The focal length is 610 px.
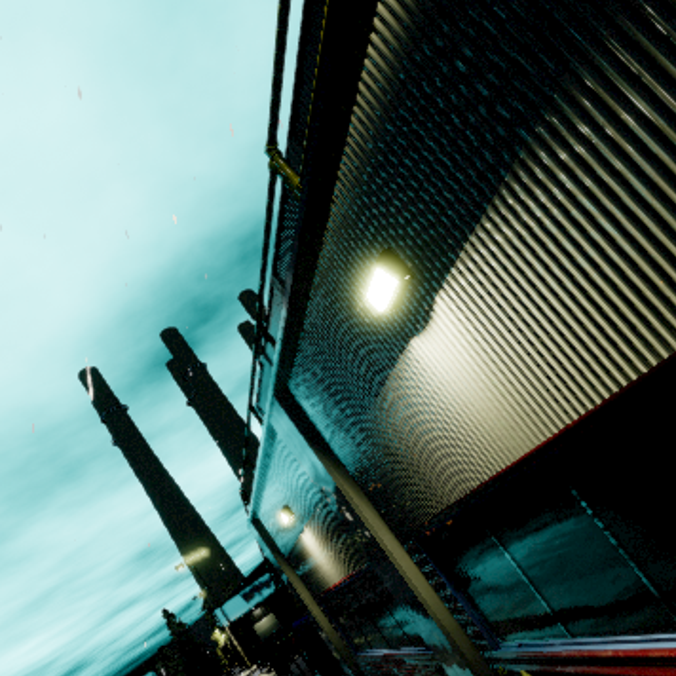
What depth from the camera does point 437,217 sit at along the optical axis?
151 inches

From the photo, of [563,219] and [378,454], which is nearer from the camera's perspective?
[563,219]

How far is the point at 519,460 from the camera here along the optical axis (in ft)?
14.0

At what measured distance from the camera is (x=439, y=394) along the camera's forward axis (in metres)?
4.79

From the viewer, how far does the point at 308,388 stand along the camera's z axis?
727 cm

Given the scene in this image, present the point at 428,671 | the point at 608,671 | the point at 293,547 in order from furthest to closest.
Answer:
the point at 293,547 → the point at 428,671 → the point at 608,671

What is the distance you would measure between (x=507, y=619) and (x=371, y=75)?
5207 millimetres

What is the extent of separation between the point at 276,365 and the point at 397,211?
10.7ft

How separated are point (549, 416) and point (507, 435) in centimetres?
53

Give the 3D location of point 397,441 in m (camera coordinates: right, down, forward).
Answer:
(0.60, 1.03, 5.86)

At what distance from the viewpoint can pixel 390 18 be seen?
3.45 m

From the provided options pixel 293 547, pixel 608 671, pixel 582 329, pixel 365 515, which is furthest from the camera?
pixel 293 547

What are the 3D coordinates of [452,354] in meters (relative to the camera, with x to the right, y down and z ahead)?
(0.84, 0.13, 4.38)

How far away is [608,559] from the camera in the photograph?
4125 mm

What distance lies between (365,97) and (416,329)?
1.63m

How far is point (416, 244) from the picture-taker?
415cm

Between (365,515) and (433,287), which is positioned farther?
(365,515)

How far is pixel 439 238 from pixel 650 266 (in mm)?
1436

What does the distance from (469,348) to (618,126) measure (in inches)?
73.0

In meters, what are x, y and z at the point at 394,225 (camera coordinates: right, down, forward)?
(0.40, -0.75, 4.28)

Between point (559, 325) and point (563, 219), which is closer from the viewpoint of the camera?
point (563, 219)

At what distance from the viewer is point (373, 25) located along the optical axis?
3588mm

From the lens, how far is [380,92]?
3780 mm
